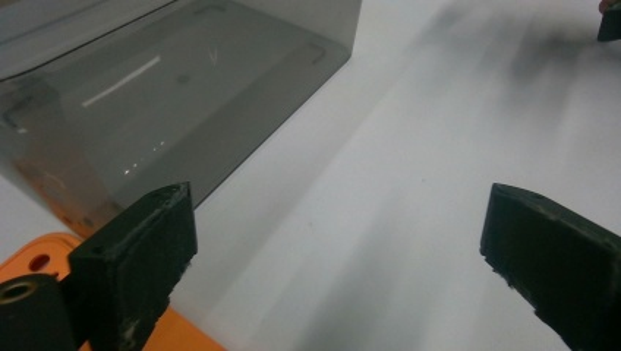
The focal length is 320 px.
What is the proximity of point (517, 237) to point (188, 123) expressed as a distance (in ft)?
0.607

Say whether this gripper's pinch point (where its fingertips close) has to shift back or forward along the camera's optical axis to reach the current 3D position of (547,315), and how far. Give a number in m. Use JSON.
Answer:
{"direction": "back", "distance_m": 0.041}

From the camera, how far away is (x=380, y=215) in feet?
0.565

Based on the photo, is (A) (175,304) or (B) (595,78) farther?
(B) (595,78)

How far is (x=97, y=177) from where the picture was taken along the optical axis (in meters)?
0.174

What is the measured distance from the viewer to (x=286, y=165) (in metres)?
0.187

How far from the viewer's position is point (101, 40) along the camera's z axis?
0.248 metres

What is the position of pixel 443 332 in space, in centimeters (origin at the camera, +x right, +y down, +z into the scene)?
(5.8, 6.9, 14.0)

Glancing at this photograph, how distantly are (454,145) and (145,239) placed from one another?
0.633 ft

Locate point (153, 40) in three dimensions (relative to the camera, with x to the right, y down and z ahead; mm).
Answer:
(-126, -109, 252)

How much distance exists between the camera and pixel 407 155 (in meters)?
0.199

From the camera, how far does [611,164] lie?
0.671ft

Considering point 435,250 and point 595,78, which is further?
point 595,78

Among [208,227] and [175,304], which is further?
[208,227]

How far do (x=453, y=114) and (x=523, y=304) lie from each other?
12.8cm

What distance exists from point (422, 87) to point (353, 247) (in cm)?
14.5

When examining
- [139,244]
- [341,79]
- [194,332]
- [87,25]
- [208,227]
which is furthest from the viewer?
[87,25]

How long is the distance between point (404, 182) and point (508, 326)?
85 millimetres

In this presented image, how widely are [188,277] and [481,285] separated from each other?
0.139 metres

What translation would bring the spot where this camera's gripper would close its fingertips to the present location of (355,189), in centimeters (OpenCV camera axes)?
(1.6, 0.0, 6.7)

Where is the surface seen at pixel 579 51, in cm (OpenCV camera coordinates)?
(24.0, -11.1, 28.2)

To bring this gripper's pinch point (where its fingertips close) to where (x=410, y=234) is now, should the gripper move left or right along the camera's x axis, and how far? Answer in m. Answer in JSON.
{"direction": "right", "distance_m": 0.043}

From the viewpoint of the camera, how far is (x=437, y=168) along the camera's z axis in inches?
7.63

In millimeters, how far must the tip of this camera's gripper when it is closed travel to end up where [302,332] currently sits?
66

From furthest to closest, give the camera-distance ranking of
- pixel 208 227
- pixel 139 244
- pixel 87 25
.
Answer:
pixel 87 25 > pixel 208 227 > pixel 139 244

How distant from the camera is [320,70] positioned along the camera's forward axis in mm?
239

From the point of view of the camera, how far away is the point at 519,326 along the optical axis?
14.3cm
